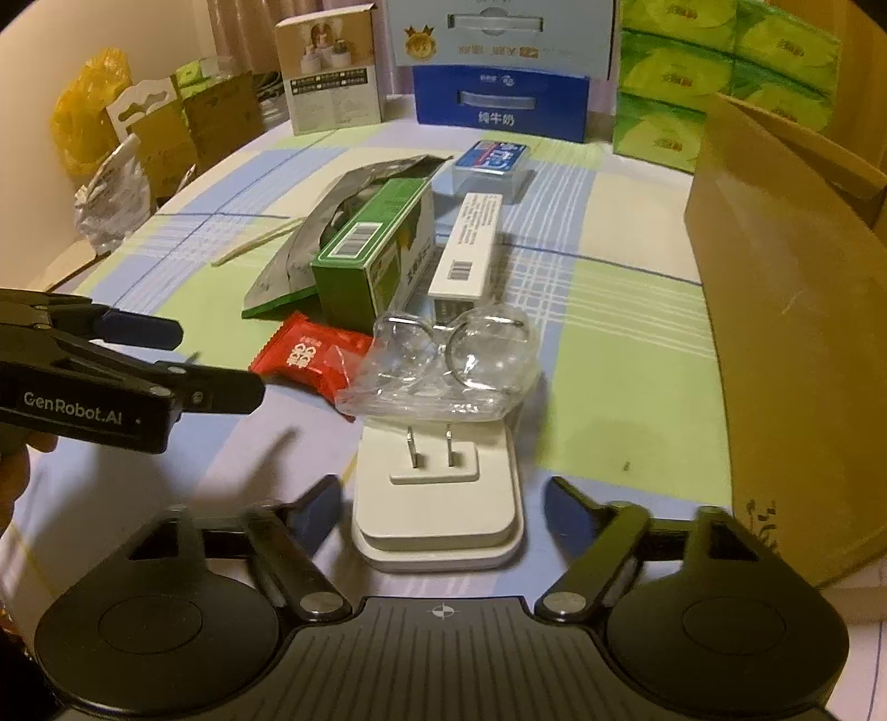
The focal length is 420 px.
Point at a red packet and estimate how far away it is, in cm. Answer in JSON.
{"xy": [312, 354], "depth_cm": 19.6}
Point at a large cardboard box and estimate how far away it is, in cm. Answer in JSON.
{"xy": [780, 266], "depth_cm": 13.1}
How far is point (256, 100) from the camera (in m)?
1.07
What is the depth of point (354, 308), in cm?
20.3
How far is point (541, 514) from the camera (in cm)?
16.1
